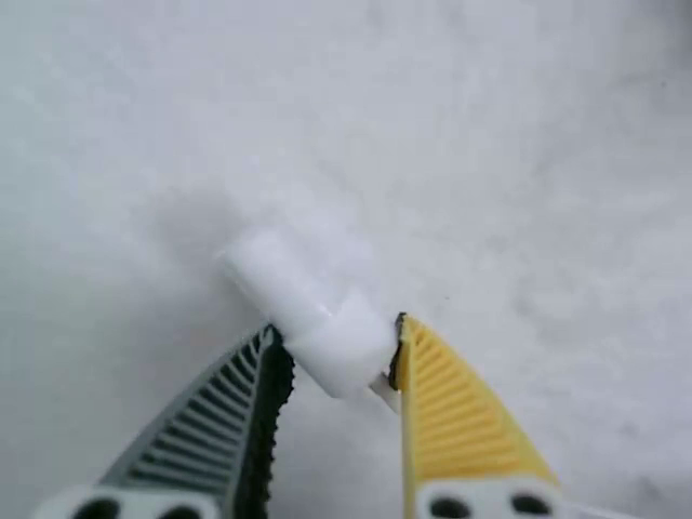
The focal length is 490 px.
### Please report the distance between the lens and the point at (424, 346). Round it.
About 12 cm.

### What depth does the camera see the point at (601, 400) at? Round it.
17 cm from the camera.

### Give the 3D distance separating the point at (424, 346) and the point at (343, 145). Round it.
It's about 5 cm.

